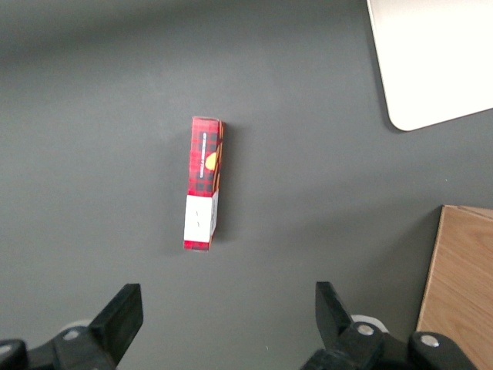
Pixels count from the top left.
<question>You're looking through the wrist camera. How would you move to aim straight at the box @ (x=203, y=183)? Use a full sentence.</question>
<answer>For the TCP to aim directly at the box, the required in-plane correction is 5.6 cm left and 1.0 cm up.</answer>
<question>What's the approach-axis offset to the box from the fingertips? Use a full sentence.</question>
<answer>In the pointing direction, the distance still to close between the jaws and the box is 31.2 cm.</answer>
